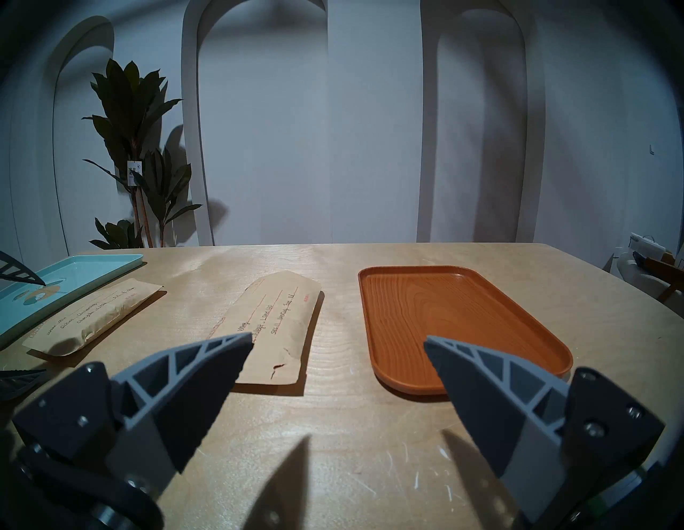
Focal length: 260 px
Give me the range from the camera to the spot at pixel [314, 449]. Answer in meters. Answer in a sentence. I'd estimate 0.14 metres.
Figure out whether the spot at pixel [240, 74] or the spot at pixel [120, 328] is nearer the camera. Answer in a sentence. It's the spot at pixel [120, 328].
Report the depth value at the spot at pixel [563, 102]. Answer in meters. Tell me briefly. Roughly 1.28 metres.
